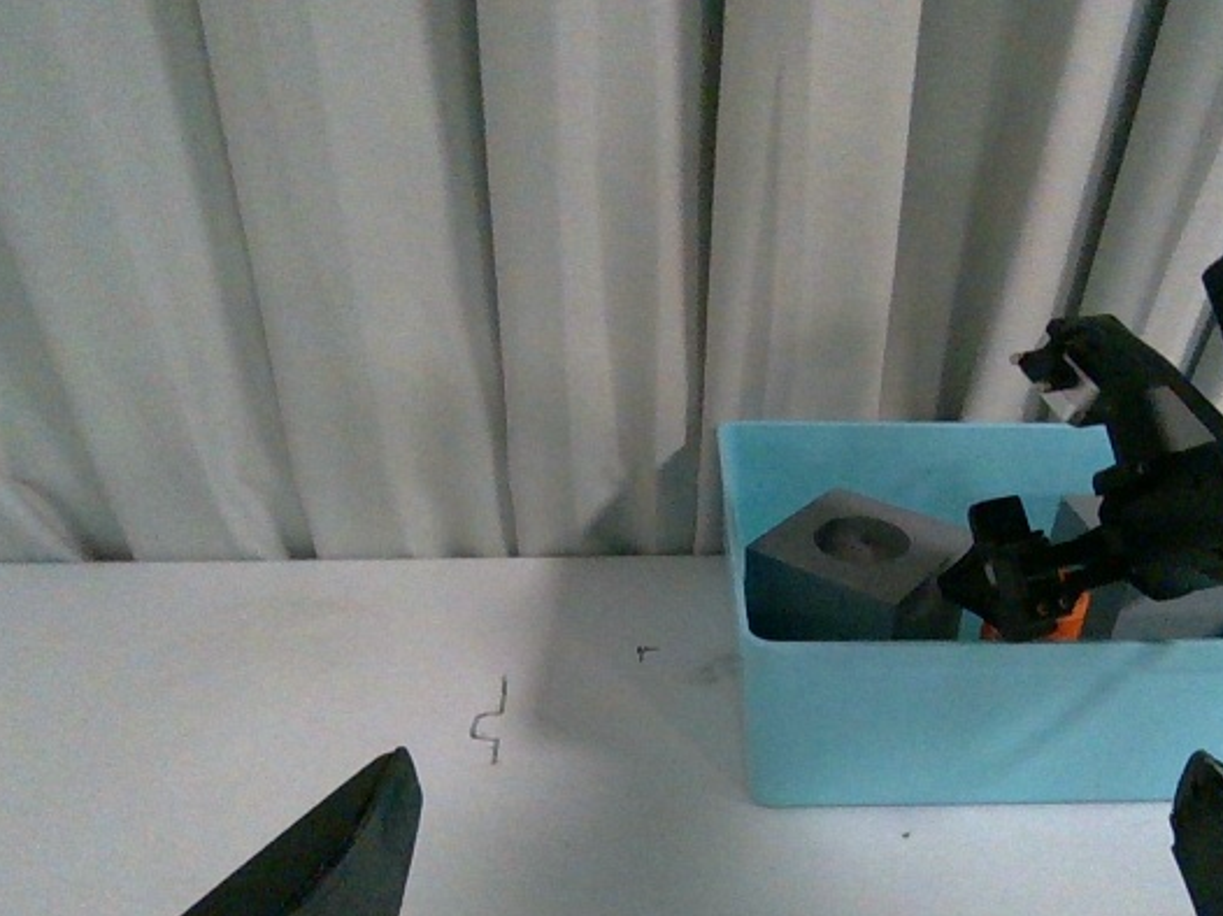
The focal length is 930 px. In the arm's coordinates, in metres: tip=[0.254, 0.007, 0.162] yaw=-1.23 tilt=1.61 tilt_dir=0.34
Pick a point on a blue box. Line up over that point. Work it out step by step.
Blue box: pixel (849, 721)
Going straight down, the gripper lands: below the image
Gap right in the image ≈ 0.067 m
Gap up in the image ≈ 0.248 m
Image right, in the arm's axes = (cos(yaw), sin(yaw)) = (cos(-1.23), sin(-1.23)) = (0.334, -0.942)
Image up, in the arm's axes = (-sin(yaw), cos(yaw)) = (0.942, 0.334)
Move = gap right · image right + gap up · image up = 0.067 · (0.334, -0.942) + 0.248 · (0.942, 0.334) = (0.256, 0.020) m
New position = tip + move = (0.254, 0.007) + (0.256, 0.020) = (0.510, 0.027) m
Length of the move = √(0.256² + 0.020²) = 0.257 m
Lined up already (within 0.02 m)? 0.257 ≥ 0.02, so no
